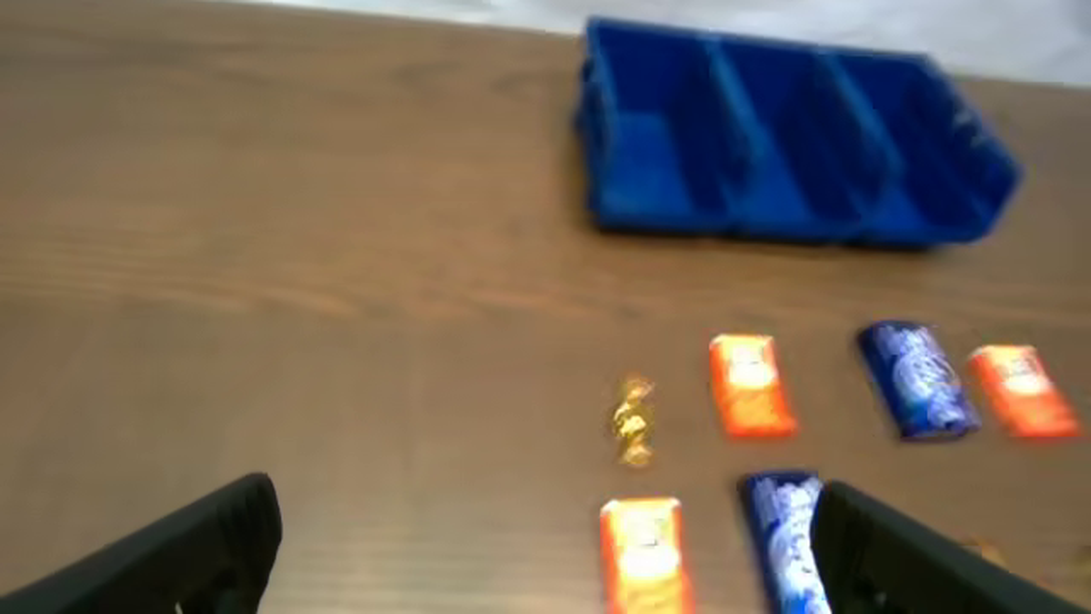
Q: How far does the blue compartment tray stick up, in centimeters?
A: 8.5 cm
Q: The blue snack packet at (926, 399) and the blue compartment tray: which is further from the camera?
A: the blue compartment tray
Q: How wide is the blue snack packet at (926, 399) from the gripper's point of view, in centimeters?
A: 4.5 cm
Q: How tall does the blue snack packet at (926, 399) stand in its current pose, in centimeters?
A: 2.7 cm
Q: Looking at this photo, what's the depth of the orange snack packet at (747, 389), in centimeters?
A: 33.7 cm
